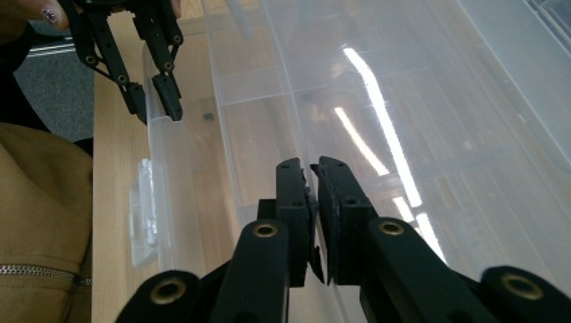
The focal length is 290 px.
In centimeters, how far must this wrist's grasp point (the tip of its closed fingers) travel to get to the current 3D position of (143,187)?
13.5

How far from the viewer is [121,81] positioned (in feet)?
0.711

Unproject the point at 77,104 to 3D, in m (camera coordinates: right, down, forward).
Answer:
(-0.752, -0.208, 1.053)

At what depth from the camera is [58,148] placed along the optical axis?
325 mm

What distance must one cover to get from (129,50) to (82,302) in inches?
11.78

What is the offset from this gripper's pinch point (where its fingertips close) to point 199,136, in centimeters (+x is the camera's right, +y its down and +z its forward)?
(-10.5, -3.5, 21.9)

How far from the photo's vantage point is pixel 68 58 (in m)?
1.140

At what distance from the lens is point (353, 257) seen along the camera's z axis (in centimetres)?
7.8

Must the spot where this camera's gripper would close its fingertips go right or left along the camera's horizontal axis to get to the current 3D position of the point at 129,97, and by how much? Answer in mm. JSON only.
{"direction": "left", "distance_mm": 129}

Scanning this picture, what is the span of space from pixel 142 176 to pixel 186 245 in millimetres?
104

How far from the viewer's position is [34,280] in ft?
0.728

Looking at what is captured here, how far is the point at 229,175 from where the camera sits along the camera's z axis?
30.6 centimetres

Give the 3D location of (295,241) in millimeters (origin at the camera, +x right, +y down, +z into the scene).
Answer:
(3, 21, 77)

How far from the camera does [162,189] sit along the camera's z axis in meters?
0.208

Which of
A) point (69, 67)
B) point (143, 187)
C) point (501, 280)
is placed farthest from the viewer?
point (69, 67)

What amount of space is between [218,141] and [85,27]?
0.159 metres

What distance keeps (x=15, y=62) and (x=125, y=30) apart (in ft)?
0.424

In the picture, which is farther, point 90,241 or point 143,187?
point 90,241

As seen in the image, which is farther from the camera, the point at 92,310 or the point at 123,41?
the point at 123,41

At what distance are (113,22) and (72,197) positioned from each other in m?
0.258

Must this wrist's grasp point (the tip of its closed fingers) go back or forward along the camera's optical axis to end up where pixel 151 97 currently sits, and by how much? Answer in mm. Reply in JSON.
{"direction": "forward", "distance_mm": 128}

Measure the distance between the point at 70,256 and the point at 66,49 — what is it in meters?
1.248

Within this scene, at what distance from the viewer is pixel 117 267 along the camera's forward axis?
0.268 meters

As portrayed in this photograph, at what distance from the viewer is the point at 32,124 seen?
1.351ft

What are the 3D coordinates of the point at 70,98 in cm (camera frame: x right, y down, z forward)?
(-78.3, -22.9, 106.1)

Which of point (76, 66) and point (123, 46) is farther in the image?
point (76, 66)

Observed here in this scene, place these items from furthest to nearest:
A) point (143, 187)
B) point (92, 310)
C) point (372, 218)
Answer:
point (92, 310) → point (143, 187) → point (372, 218)
